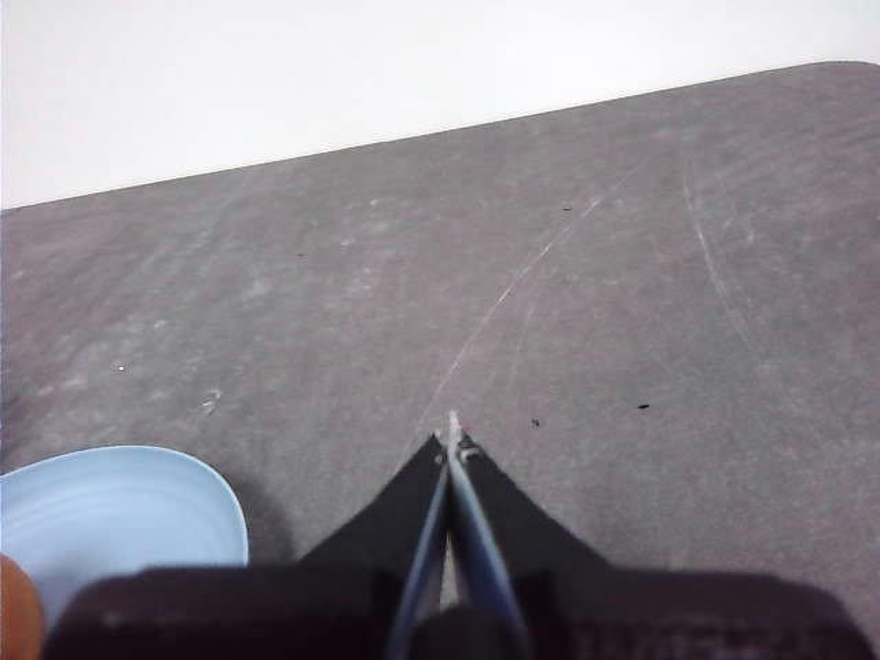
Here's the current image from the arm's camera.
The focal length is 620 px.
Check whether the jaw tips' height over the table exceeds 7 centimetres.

yes

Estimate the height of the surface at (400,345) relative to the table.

approx. 0.0 centimetres

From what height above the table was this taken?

approx. 21.3 centimetres

